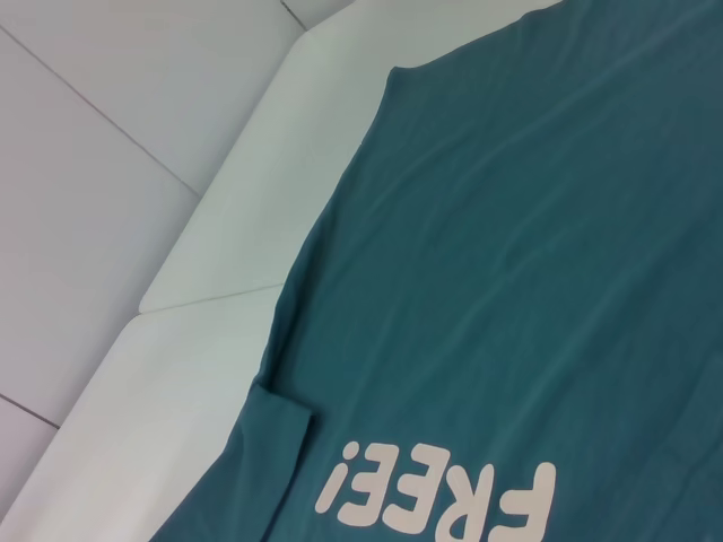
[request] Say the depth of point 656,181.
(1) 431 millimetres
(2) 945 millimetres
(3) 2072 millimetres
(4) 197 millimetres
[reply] (1) 431 millimetres
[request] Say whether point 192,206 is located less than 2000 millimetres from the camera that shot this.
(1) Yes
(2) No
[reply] (1) Yes
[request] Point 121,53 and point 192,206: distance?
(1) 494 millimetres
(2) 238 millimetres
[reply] (2) 238 millimetres
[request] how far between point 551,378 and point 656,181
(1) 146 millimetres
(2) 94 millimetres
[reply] (1) 146 millimetres
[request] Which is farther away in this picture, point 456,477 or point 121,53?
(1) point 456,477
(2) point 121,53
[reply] (2) point 121,53
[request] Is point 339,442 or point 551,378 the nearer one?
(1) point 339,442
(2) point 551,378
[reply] (2) point 551,378
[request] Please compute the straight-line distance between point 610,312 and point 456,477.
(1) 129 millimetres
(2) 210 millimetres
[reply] (1) 129 millimetres
